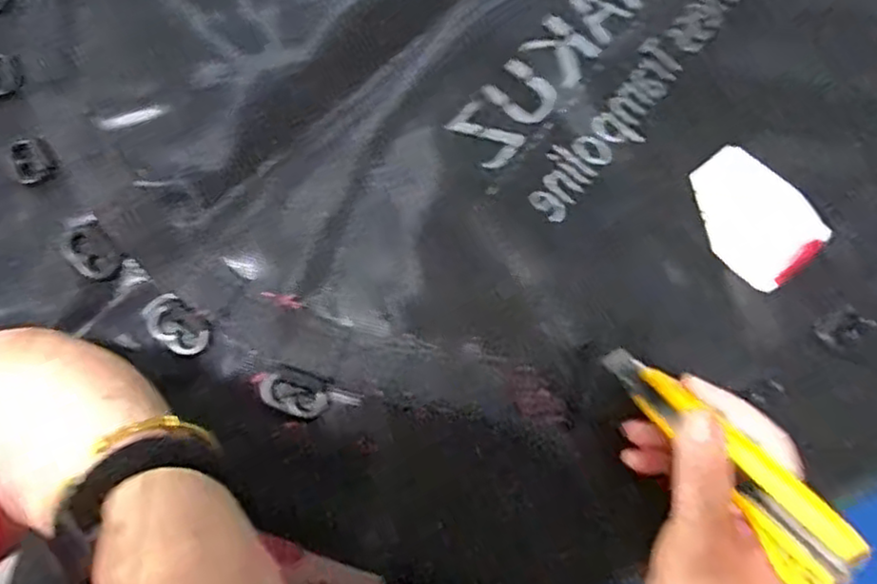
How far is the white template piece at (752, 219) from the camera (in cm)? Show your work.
Endpoints: (697, 167), (801, 269)
True size ≈ 10.5 cm
Size in the image = √((801 − 697)² + (269 − 167)²) = 146 px
Focal length ≈ 660 px
Depth = focal length × true size ÷ size in the image = 660 × 10.5 ÷ 146 = 47.5 cm
